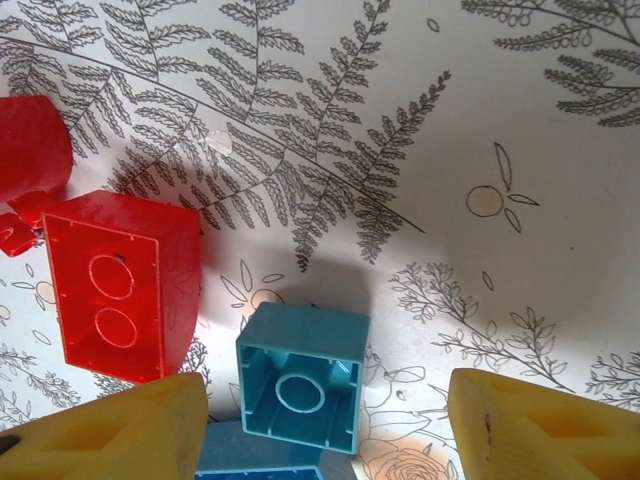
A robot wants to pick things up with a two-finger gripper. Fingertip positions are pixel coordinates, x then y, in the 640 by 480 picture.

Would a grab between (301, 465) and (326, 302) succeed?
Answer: No

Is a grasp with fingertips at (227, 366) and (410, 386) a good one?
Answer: Yes

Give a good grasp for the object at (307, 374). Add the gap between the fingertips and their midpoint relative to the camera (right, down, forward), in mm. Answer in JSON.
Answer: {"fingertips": [[226, 341], [409, 370]], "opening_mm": 55, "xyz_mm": [-3, 34, 114]}

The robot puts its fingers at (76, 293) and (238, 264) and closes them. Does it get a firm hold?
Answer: Yes

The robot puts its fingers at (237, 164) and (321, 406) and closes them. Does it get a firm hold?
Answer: No

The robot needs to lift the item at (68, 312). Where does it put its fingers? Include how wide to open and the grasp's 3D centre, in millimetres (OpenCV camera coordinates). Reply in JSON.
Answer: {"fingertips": [[91, 140], [206, 374]], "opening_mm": 77, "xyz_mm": [-50, 9, 114]}

